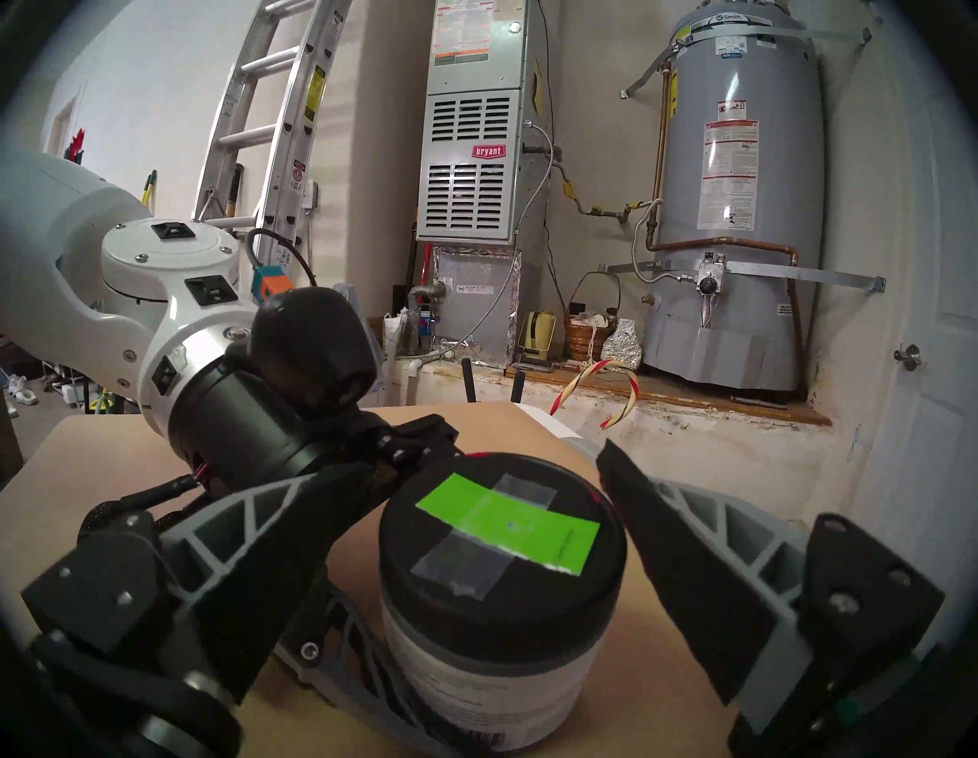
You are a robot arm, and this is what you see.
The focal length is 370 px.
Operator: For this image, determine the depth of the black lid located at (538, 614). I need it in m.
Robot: 0.076 meters
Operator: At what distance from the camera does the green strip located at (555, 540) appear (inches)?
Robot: 3.8 inches
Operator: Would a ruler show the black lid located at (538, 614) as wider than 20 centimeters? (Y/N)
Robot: N
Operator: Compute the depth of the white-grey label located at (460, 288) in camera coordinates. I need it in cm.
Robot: 148.1 centimeters
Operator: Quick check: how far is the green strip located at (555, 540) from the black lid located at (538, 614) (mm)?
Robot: 22 millimeters
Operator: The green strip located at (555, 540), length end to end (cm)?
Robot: 4.8 centimeters
